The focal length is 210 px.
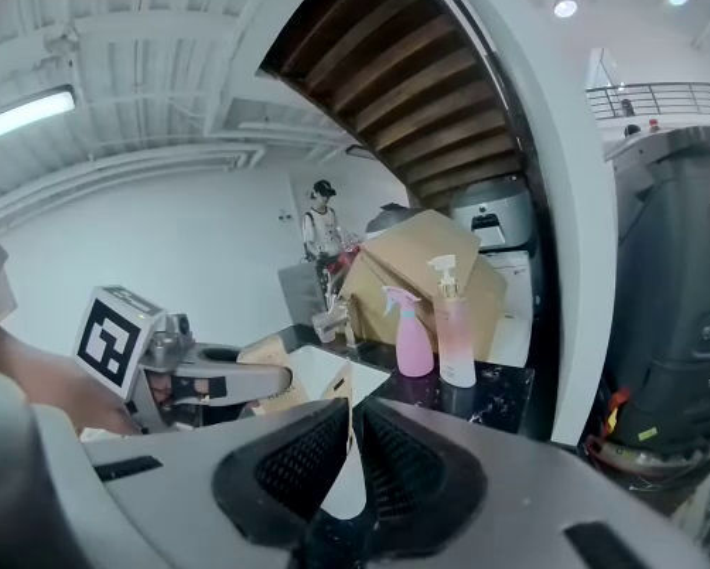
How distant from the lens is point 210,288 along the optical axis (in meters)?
2.198

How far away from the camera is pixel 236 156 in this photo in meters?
2.198

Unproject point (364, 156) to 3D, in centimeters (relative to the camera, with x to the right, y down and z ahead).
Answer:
(15.1, -219.5, 335.0)

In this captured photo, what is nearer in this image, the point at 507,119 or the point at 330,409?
the point at 330,409

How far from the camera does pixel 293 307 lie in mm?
1445

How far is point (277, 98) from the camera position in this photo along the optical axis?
1.616 meters

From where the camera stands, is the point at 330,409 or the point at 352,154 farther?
the point at 352,154

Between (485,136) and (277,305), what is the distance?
3067mm

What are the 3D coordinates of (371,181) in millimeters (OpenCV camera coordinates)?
(314, -2018, 3962)

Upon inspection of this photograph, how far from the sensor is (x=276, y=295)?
9.027ft

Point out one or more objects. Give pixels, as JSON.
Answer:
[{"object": "packet", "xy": [345, 474]}]

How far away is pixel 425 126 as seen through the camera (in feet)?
5.486

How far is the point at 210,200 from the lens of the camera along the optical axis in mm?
2217

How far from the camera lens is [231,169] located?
2.365 m

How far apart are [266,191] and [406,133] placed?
76.57 inches

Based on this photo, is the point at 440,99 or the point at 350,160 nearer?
the point at 440,99

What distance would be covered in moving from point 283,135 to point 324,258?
2.135 m

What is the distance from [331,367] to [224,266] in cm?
224.2
